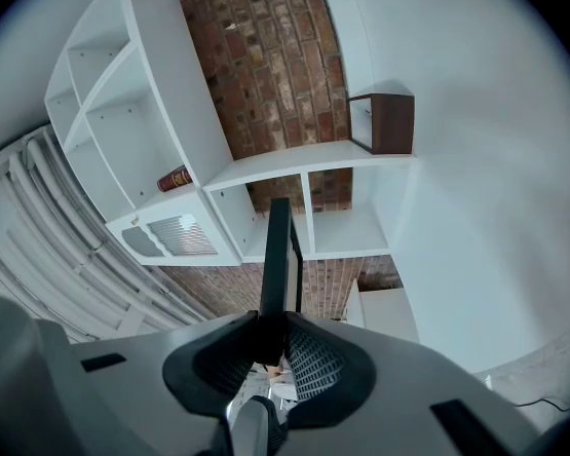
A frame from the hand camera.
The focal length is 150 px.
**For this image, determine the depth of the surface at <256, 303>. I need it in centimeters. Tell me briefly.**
The range from the camera to the surface at <256, 303> is 150.1 centimeters.

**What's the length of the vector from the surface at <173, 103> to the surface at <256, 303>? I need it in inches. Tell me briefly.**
A string stretched from the surface at <173, 103> to the surface at <256, 303> would measure 65.4 inches.

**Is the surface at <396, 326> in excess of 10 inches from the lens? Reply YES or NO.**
YES

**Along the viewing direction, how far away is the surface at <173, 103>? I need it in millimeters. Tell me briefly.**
The camera sees the surface at <173, 103> at a depth of 244 millimeters.

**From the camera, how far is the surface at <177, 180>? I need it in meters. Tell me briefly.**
The surface at <177, 180> sits 0.415 meters from the camera.

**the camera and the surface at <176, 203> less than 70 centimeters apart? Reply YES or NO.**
YES

